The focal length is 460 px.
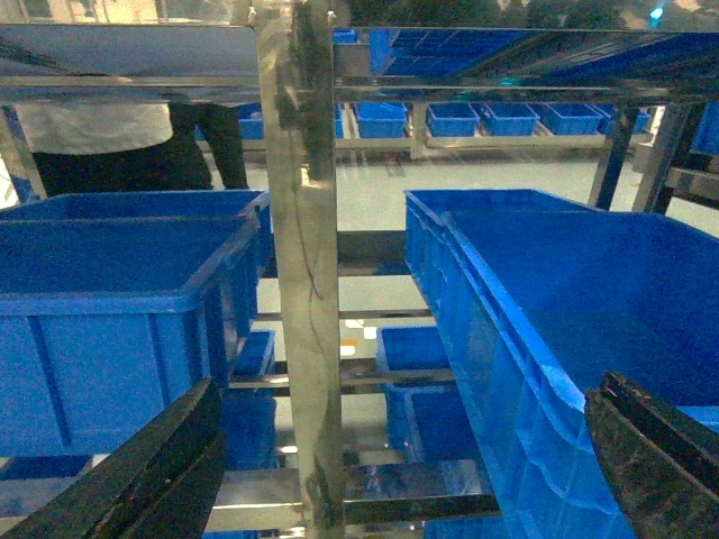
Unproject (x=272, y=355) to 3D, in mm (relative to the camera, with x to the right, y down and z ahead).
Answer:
(-262, 206, 1232)

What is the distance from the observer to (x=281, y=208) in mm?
263

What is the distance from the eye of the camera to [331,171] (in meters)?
0.254

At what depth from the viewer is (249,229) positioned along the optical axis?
0.634m

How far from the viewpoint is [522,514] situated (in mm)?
337

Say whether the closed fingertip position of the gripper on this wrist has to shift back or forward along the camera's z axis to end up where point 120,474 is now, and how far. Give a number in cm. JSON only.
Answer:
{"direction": "back", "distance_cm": 3.0}

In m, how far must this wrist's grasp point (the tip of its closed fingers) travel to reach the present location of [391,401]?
0.956

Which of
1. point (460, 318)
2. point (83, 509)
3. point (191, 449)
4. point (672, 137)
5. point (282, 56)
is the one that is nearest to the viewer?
point (83, 509)

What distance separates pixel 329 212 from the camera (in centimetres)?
26.7

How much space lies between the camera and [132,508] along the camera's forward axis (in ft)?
0.233

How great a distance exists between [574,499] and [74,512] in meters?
0.303

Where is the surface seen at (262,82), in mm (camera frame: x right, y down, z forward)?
(-53, -99, 226)

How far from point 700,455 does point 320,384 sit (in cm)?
27.6

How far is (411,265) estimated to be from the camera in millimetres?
969

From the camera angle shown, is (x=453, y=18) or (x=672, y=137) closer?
(x=453, y=18)

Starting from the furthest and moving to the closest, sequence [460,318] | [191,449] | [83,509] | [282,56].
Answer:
1. [460,318]
2. [282,56]
3. [191,449]
4. [83,509]

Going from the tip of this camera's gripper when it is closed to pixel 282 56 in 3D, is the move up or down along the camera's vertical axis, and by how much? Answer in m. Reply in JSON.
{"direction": "up", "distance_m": 0.132}

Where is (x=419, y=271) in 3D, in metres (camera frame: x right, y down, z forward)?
(0.098, -0.017, 0.888)

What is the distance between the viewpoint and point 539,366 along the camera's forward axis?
295 mm

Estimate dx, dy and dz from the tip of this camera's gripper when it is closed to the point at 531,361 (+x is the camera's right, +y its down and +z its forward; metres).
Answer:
(0.105, 0.034, 0.217)

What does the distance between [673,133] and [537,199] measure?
0.303 meters

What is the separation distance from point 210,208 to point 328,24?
2.803 ft

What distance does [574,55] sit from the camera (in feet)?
1.218

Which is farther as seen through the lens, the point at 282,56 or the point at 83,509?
the point at 282,56

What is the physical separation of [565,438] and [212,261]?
0.378 meters

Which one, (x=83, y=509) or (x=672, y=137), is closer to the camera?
(x=83, y=509)
